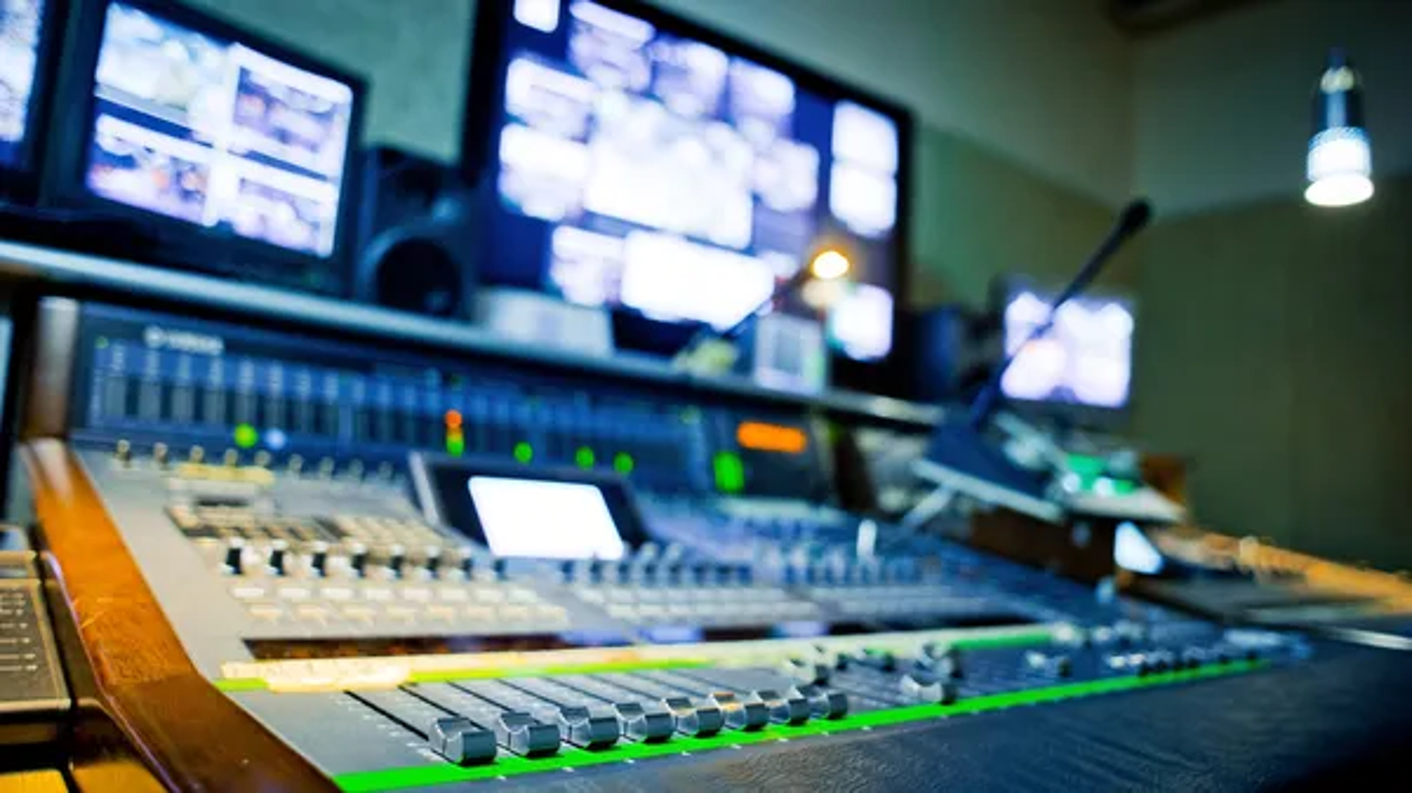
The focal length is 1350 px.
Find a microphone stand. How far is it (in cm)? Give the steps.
Position in the image: (991, 389)
Edges: (911, 530), (1137, 201)
Apparent size = √((1137 − 911)² + (530 − 201)²) = 399 px
Real size ≈ 48.0 cm
Distance from the camera = focal length × real size ÷ apparent size = 1350 × 48.0 ÷ 399 = 162.4 cm
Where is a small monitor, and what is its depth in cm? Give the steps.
Position in the image: (530, 507)
Edges: (415, 483), (641, 530)
Apparent size = √((641 − 415)² + (530 − 483)²) = 231 px
Real size ≈ 20.3 cm
Distance from the camera = focal length × real size ÷ apparent size = 1350 × 20.3 ÷ 231 = 118.6 cm
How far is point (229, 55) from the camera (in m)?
1.294
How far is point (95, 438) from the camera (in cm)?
112.0
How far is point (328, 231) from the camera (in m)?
1.382
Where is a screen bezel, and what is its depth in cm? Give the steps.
Position in the image: (462, 507)
Edges: (413, 481), (636, 504)
Apparent size = √((636 − 413)² + (504 − 481)²) = 224 px
Real size ≈ 19.3 cm
Distance from the camera = focal length × real size ÷ apparent size = 1350 × 19.3 ÷ 224 = 116.3 cm
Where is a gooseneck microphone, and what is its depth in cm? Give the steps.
Position in the image: (1071, 290)
Edges: (970, 424), (1144, 198)
Apparent size = √((1144 − 970)² + (424 − 198)²) = 285 px
Real size ≈ 33.1 cm
Distance from the camera = focal length × real size ÷ apparent size = 1350 × 33.1 ÷ 285 = 156.8 cm
